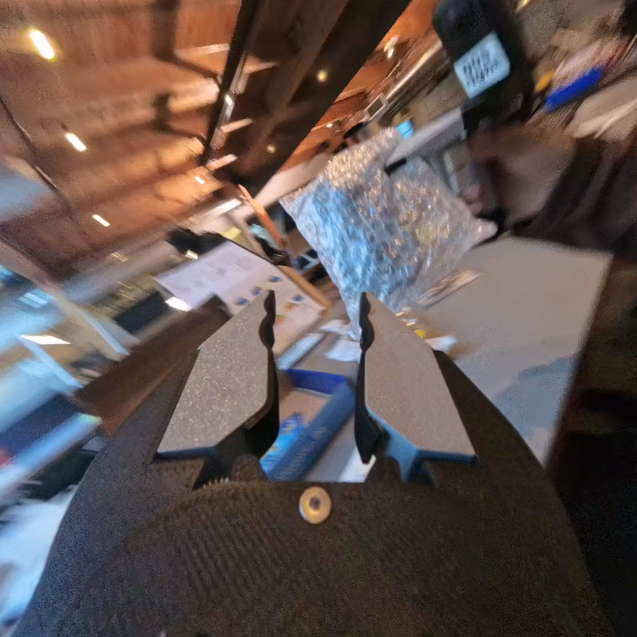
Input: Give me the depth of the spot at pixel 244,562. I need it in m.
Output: 0.043 metres
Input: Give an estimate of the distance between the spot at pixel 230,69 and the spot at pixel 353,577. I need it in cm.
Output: 463.1 centimetres
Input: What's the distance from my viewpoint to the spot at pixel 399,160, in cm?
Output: 19.3 centimetres
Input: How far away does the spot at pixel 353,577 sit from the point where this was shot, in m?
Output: 0.042 metres
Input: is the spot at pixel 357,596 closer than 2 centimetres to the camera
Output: nope
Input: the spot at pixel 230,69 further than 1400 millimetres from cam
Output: yep
